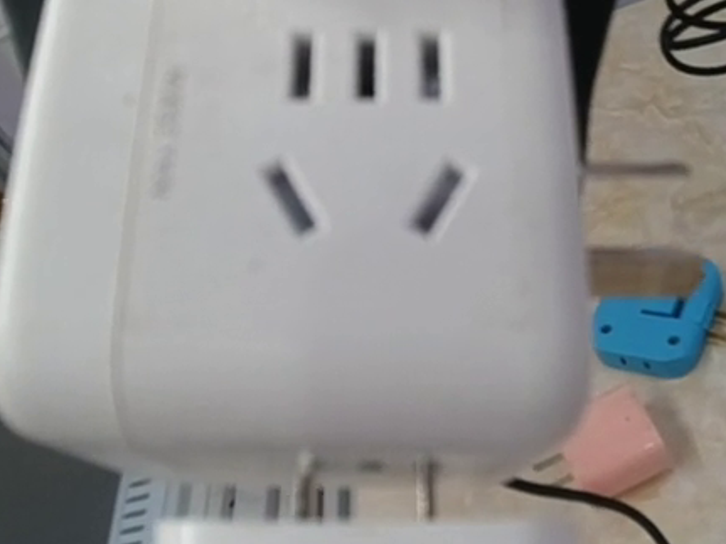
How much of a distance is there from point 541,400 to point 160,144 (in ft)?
0.140

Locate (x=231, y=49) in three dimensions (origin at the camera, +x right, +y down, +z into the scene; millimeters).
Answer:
(-13, -23, 85)

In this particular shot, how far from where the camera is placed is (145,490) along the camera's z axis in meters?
0.509

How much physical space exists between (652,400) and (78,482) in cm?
36.5

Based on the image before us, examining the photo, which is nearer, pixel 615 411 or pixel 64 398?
pixel 64 398

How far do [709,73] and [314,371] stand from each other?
1.239ft

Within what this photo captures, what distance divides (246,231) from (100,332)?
1.6 cm

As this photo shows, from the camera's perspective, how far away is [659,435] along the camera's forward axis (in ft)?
1.170

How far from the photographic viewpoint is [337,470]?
0.088 meters

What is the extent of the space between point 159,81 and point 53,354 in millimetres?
29

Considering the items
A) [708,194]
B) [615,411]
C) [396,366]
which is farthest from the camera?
[708,194]

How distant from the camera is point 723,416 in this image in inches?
14.75

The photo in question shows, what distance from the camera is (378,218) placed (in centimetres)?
7.7

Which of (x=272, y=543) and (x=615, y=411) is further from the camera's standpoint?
(x=615, y=411)

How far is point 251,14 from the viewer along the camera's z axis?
8.7 cm

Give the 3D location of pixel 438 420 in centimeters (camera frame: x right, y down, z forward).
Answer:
(0.7, 1.3, 7.4)

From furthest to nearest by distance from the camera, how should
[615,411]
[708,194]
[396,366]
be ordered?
[708,194], [615,411], [396,366]

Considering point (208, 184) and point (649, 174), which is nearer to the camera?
point (208, 184)

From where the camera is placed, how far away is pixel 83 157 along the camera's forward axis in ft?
0.266

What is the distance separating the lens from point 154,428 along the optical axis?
75 mm

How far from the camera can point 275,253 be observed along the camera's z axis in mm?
76

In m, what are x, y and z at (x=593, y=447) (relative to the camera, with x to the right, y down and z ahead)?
(0.101, 0.077, 0.366)
